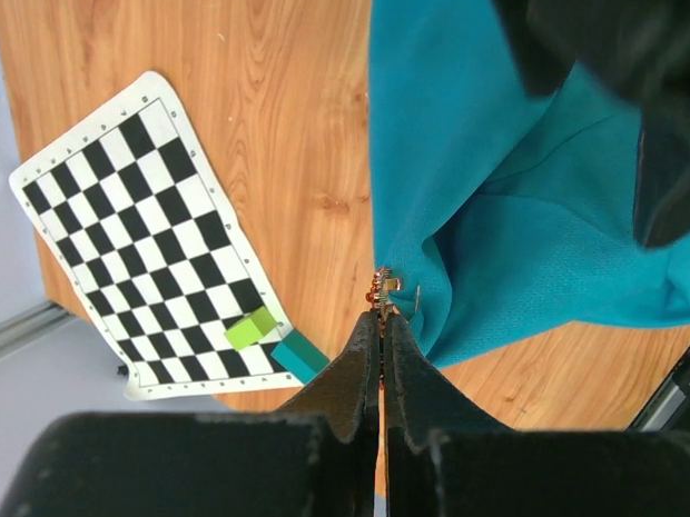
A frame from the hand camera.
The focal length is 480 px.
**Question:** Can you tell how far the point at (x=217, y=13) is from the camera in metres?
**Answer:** 0.388

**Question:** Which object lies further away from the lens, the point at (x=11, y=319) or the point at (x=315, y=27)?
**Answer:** point at (x=11, y=319)

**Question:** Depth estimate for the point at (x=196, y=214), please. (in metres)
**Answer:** 0.492

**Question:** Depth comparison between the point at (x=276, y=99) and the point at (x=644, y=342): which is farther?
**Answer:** point at (x=276, y=99)

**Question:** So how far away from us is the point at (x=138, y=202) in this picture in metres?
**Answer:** 0.530

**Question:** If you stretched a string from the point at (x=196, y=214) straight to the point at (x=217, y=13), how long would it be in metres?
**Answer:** 0.187

